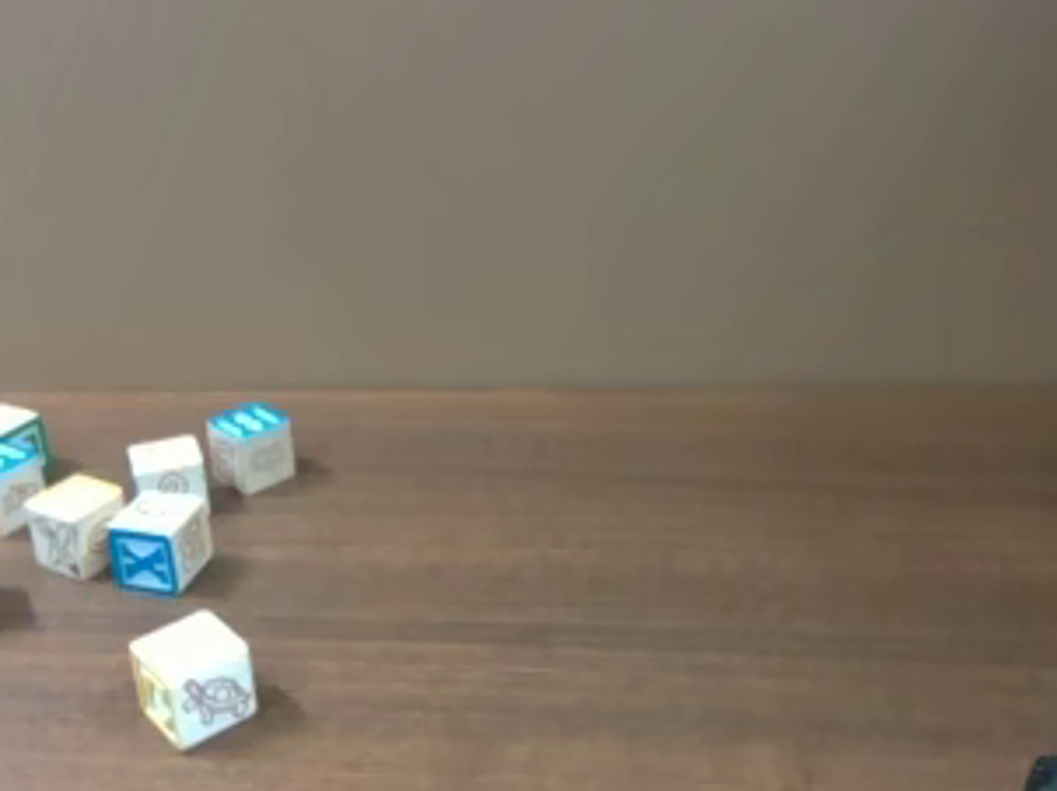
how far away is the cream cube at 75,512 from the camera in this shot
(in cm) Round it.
47 cm
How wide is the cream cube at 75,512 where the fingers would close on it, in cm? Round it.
4 cm
